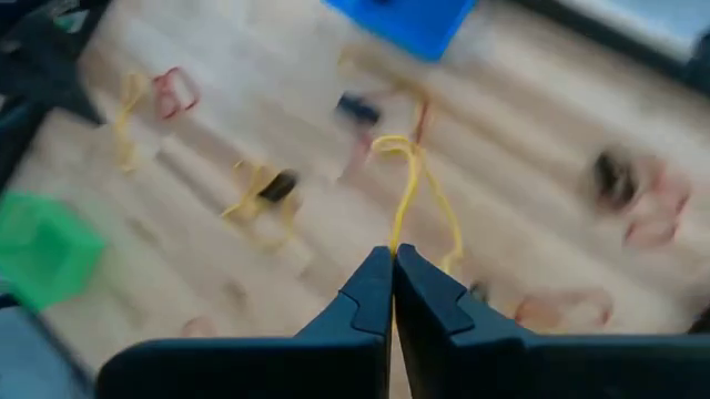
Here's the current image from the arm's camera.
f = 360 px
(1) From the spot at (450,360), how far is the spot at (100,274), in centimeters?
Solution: 62.9 cm
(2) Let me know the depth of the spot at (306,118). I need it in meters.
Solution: 0.453 m
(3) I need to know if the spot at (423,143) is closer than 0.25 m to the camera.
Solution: No
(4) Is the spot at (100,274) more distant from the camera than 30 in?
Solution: No
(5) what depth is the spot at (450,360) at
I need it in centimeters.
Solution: 5.7 cm
